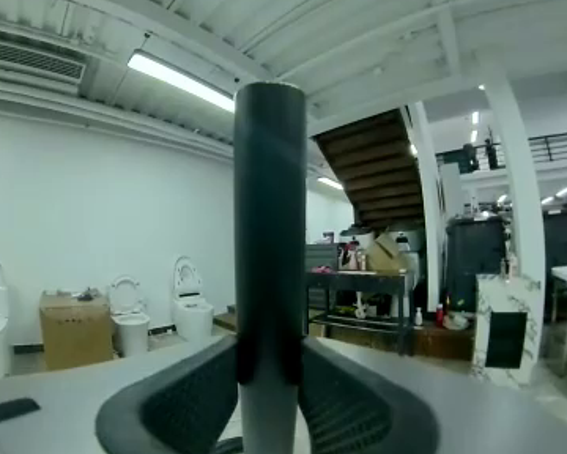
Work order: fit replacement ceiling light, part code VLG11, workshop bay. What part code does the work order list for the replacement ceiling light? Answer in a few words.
VLG11
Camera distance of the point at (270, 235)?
0.09 meters.
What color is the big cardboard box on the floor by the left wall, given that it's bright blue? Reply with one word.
Brown
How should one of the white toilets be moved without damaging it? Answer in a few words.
Lift it upright by the base
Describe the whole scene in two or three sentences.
This is an indoor workshop or storage space with white walls, a corrugated white ceiling and long ceiling lights. Toilets and a cardboard box stand along the left wall, while a cluttered dark table sits beneath a staircase further back. A dark vertical cylinder fills the middle of the view in the foreground.
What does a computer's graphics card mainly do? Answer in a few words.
Renders images for display
